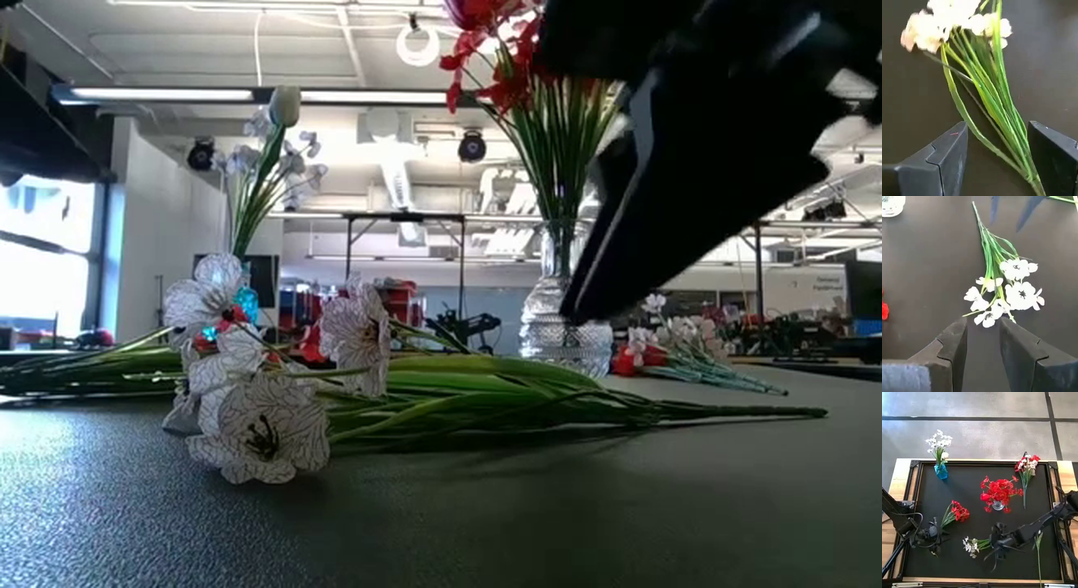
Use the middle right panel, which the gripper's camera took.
teleop check: sideways distance from claw to the white blossoms located at 1008,294?
right by 4.1 cm
